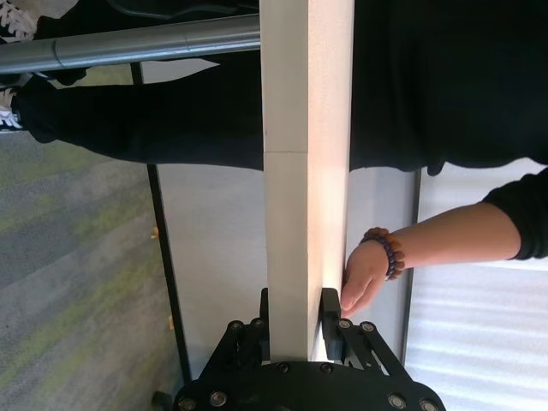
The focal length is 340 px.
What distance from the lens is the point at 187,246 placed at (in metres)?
1.39

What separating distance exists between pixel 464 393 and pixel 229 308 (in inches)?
39.06

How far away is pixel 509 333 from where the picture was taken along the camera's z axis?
3.927ft

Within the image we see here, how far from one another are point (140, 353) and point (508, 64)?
1.41m

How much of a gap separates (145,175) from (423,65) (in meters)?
1.12

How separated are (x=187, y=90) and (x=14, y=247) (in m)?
0.61

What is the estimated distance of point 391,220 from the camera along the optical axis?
3.836 feet

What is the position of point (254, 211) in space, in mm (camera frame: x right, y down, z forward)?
(-72, 13, 1269)

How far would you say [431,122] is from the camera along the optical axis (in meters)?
0.44

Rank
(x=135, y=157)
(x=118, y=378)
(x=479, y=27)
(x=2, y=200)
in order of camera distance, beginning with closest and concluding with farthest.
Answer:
(x=479, y=27)
(x=135, y=157)
(x=2, y=200)
(x=118, y=378)

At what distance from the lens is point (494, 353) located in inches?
48.51

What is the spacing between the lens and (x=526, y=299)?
114.3cm

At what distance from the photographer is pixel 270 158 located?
0.11 meters

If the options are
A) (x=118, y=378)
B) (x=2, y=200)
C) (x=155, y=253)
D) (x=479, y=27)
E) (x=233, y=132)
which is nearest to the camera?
(x=479, y=27)

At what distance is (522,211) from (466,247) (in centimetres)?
8.7

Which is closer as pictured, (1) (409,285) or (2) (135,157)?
(2) (135,157)

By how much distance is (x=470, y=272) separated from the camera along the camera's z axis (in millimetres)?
1154

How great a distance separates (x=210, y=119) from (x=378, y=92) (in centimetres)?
26.8

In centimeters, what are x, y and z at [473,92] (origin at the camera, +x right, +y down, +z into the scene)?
(24.0, -13.9, 40.4)

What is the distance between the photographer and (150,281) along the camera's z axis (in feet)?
4.42

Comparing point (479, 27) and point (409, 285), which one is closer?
point (479, 27)

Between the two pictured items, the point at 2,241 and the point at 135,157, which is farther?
the point at 2,241

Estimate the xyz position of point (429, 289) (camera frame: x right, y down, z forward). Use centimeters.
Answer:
(55.9, 29.7, 120.9)
